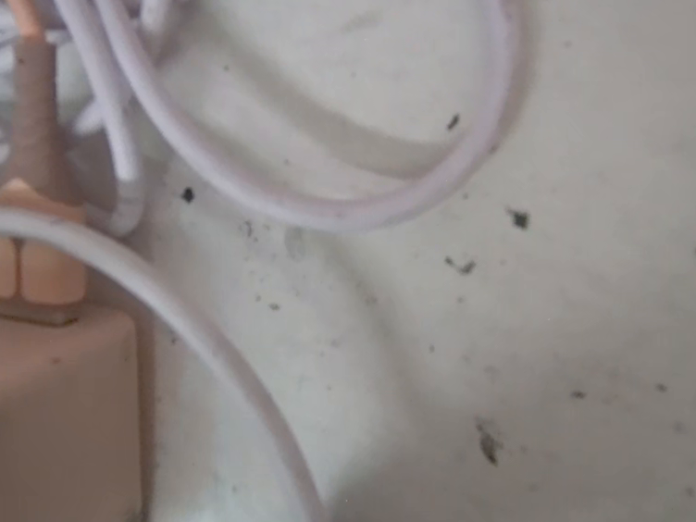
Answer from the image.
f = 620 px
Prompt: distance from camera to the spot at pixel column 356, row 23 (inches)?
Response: ~3.4in.

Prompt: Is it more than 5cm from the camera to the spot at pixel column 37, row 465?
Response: Yep.

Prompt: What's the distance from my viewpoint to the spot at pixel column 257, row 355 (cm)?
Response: ~10.1cm.

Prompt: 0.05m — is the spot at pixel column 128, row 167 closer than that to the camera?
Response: Nope.

